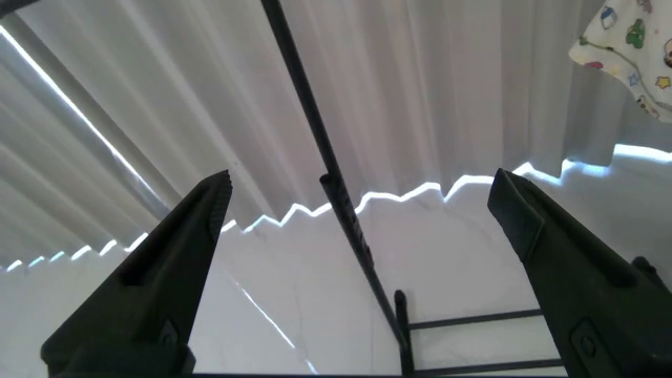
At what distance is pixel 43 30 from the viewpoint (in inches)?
42.24

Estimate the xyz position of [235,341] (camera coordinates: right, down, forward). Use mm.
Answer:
(-353, 556, 1234)

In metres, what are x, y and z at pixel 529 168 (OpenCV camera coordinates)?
(0.794, -0.080, 1.377)

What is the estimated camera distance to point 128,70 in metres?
1.154

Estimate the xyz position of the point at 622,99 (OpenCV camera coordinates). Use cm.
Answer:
(95.3, -29.3, 112.0)

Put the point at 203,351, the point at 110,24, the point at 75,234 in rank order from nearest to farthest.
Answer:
the point at 110,24 → the point at 203,351 → the point at 75,234

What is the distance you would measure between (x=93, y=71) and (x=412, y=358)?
139.8 cm

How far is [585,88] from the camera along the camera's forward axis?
3.715ft

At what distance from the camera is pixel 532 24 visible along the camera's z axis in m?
1.034

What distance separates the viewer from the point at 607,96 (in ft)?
3.698

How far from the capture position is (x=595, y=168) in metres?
1.301

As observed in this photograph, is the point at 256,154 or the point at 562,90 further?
the point at 256,154

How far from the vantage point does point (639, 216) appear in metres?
1.117

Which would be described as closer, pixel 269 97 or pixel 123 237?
pixel 269 97

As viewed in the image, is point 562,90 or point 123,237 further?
point 123,237

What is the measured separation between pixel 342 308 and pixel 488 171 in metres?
0.804

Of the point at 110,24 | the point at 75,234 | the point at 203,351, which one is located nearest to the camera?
the point at 110,24

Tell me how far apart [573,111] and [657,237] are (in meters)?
0.471

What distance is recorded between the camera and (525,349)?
0.942 m

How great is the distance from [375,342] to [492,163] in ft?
2.742

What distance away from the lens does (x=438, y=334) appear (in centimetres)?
104.4

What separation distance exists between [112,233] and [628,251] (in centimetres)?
219.9

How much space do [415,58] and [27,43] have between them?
4.170 ft
